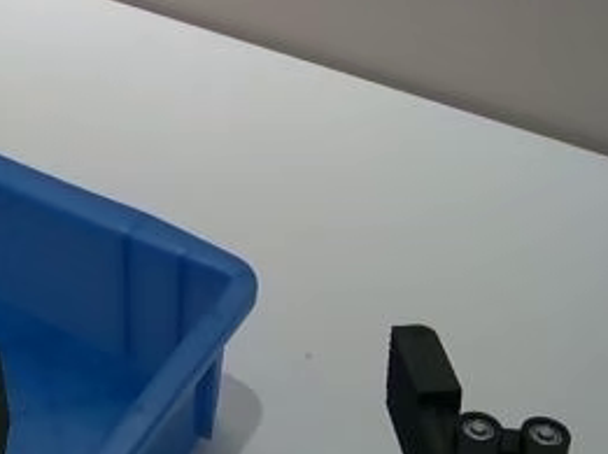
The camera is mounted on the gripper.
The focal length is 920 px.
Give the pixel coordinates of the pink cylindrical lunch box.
This photo doesn't show any pink cylindrical lunch box.
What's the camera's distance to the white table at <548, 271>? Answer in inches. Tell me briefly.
17.8 in, roughly.
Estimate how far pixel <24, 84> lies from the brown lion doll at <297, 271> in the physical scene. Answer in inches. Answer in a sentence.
I can't find the brown lion doll in this picture.
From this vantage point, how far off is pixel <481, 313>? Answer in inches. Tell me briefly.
16.7 in or so.
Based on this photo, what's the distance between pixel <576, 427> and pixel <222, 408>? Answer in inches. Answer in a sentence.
It comes to 5.4 in.
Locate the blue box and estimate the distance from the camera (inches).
<131, 236>, 12.9 in
